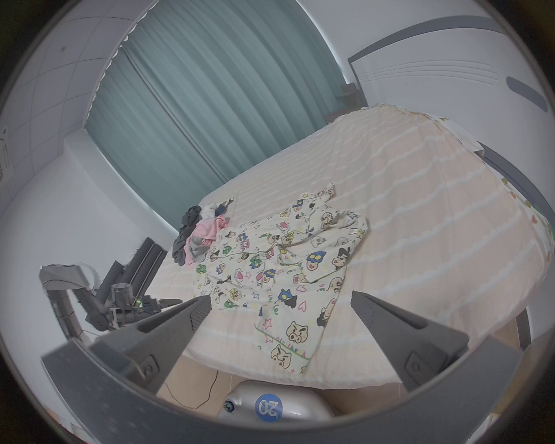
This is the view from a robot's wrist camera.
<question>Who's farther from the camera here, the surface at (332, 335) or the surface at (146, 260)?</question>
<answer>surface at (146, 260)</answer>
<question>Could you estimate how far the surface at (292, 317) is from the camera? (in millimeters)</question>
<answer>283</answer>
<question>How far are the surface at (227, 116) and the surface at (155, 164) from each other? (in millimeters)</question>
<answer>1266</answer>
